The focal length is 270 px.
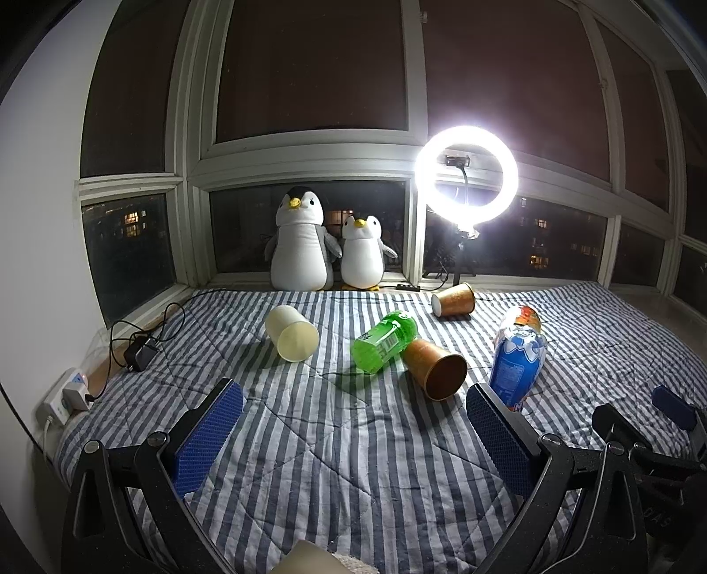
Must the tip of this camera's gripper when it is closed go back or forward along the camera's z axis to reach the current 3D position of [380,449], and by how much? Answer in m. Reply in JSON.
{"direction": "forward", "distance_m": 0.157}

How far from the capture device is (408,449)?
0.931 feet

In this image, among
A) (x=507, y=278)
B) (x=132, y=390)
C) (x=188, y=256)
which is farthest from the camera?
(x=507, y=278)

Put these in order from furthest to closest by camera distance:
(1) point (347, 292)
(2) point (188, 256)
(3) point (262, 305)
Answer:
(2) point (188, 256)
(1) point (347, 292)
(3) point (262, 305)

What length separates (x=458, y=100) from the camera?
637 mm

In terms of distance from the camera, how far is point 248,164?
2.286 feet

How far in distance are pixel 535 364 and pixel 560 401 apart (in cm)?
15.9

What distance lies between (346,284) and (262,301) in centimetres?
25.3

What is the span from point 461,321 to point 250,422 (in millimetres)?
483

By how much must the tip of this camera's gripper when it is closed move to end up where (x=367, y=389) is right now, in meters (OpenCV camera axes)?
(0.019, 0.099, 0.260)

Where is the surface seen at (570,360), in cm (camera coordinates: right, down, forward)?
(43.5, 12.3, 40.9)

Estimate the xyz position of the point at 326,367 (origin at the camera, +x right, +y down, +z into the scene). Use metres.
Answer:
(-0.047, 0.113, 0.443)

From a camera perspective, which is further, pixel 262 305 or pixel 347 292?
pixel 347 292

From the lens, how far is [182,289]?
30.47 inches

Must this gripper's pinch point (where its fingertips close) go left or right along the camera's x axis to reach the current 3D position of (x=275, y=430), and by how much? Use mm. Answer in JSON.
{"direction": "left", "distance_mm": 102}

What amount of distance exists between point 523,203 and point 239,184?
0.96m

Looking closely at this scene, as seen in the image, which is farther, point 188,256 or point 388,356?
point 188,256

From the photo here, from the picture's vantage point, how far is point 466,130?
0.52 metres

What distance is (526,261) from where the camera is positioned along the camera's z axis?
862 mm

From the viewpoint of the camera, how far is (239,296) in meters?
0.69

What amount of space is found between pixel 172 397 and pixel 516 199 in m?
1.07

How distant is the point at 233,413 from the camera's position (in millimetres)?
101

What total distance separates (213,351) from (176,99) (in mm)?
812

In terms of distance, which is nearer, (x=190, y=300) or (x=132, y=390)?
(x=132, y=390)

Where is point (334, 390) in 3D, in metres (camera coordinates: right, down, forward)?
(-0.030, 0.136, 0.389)

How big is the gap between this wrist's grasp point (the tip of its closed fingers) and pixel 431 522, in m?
0.21

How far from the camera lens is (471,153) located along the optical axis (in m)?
0.66
